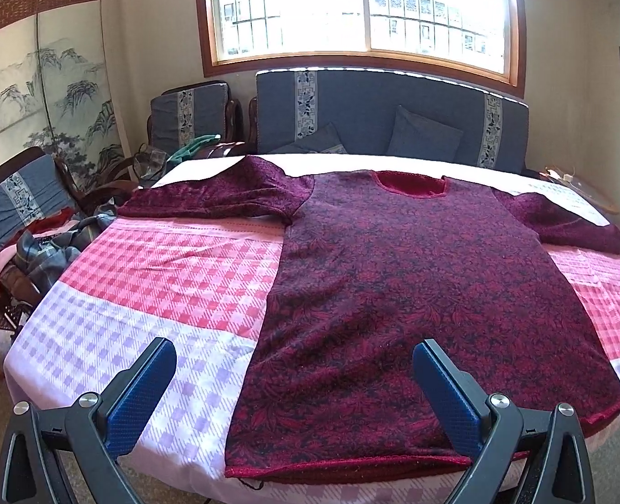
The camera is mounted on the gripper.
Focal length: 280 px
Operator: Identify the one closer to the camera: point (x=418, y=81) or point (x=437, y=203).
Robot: point (x=437, y=203)
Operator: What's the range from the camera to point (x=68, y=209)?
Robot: 95.8 cm
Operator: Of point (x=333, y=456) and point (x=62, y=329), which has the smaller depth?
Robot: point (x=333, y=456)
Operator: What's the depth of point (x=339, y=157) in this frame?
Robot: 67.9 cm
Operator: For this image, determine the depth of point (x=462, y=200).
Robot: 47.5 cm
